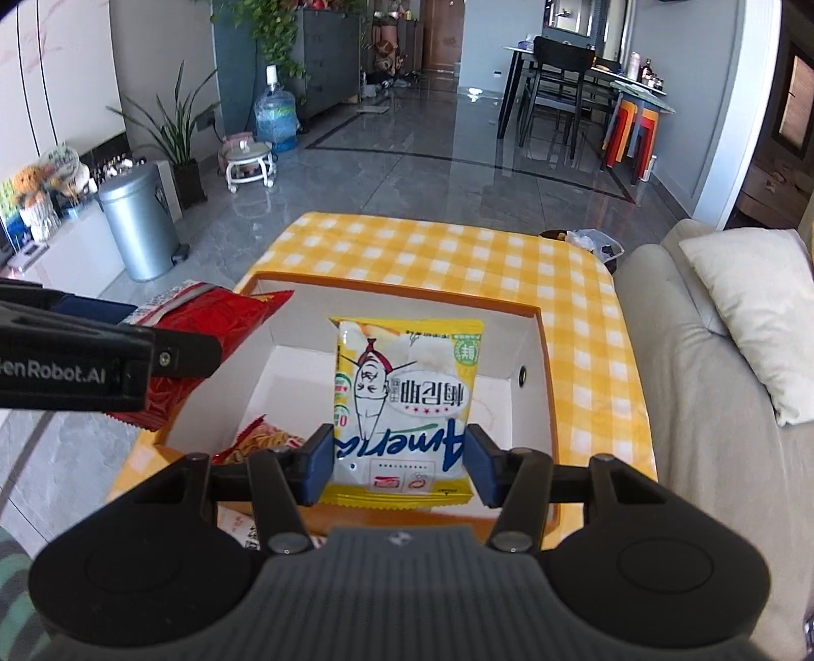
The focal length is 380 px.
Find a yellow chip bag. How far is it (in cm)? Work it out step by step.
Pixel: (405, 377)
Opposite edges: (396, 508), (408, 320)
Size in pixels = sqrt((408 - 396)**2 + (508 - 320)**2) = 188 px
True size ~ 7.1 cm
Distance from the camera = focal length * true size / size in pixels = 380 * 7.1 / 188 = 14.4 cm
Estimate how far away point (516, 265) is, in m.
0.59
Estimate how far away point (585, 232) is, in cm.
96.2
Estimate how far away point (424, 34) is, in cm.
424.0
